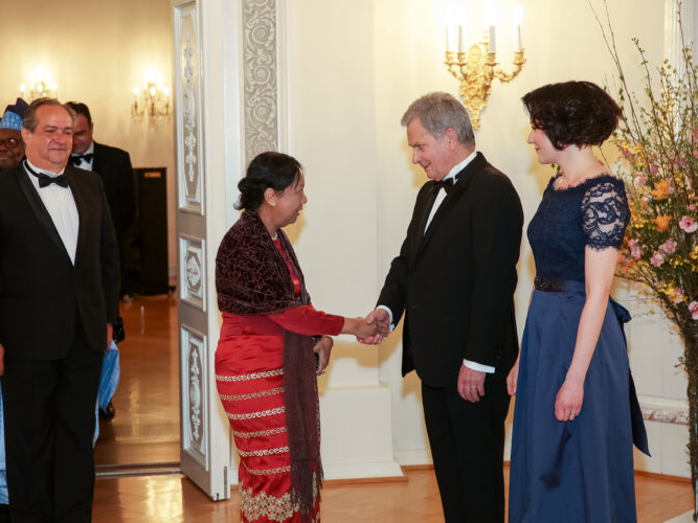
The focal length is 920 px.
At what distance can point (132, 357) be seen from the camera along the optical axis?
8.60m

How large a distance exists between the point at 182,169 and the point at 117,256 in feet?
2.85

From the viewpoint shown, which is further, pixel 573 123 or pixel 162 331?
pixel 162 331

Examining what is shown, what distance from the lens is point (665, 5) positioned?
5027 millimetres

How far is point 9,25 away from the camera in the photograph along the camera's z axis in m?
12.9

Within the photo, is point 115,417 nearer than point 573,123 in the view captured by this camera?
No

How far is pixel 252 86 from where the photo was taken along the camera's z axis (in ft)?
15.7

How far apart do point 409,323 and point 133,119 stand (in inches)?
428

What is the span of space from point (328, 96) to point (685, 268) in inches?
81.6

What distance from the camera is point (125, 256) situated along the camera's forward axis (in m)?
12.0

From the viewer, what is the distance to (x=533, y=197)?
5.42 metres

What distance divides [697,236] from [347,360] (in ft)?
6.74

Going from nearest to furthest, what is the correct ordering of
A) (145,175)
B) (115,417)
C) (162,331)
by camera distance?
(115,417)
(162,331)
(145,175)

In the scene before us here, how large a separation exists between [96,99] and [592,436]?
1163 centimetres

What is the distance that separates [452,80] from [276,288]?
2.58 meters

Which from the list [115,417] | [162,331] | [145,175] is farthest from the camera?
[145,175]

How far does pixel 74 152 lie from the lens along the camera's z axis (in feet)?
20.3

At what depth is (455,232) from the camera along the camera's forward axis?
3.25 meters

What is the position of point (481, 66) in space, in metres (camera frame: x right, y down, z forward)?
(0.75, -1.11, 5.26)

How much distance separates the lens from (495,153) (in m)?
5.41

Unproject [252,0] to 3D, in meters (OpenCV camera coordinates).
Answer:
(-0.50, -1.35, 4.75)

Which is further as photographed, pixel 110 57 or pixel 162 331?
pixel 110 57

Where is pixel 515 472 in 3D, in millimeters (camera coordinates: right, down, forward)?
(566, 718, 3153)
